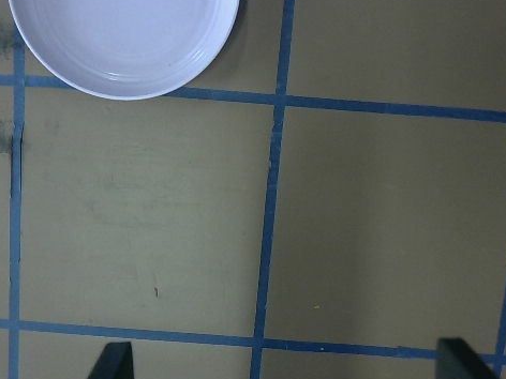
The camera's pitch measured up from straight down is 10 degrees.
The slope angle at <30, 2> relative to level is 40 degrees.
